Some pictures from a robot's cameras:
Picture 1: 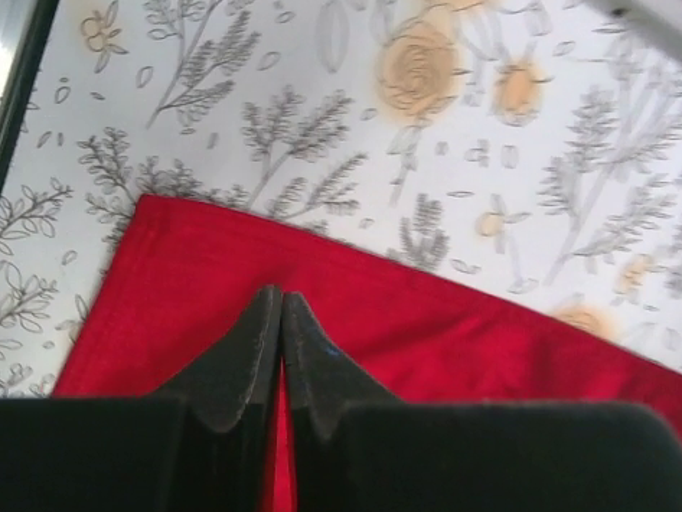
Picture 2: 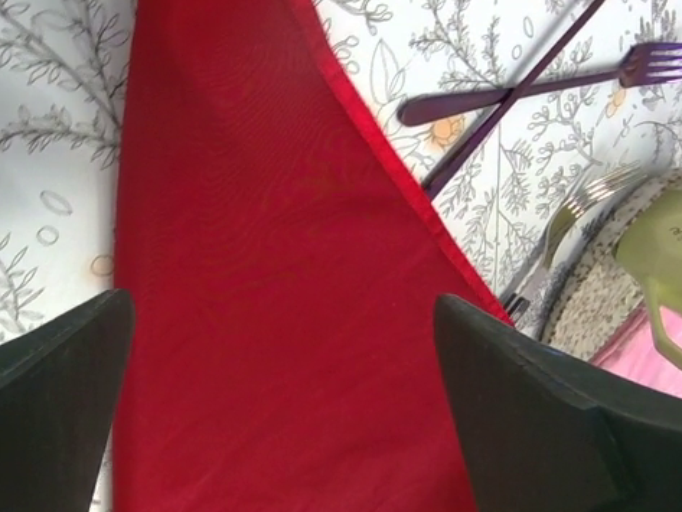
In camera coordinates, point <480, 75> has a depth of 10.0 in.
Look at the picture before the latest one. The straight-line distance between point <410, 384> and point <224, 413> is 6.5 in.
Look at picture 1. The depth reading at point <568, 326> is 9.7 in.
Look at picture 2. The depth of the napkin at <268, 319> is 9.6 in.
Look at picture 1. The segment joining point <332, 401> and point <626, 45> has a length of 7.3 in.
